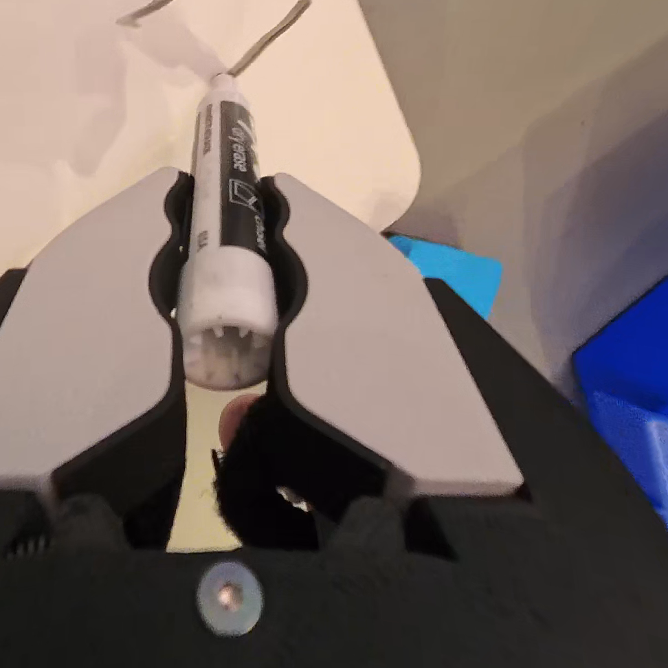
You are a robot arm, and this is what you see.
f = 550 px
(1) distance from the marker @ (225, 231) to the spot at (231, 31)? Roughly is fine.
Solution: roughly 11 cm
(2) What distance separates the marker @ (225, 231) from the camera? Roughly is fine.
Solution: roughly 10 cm
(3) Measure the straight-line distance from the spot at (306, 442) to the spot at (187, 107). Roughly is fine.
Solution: roughly 13 cm
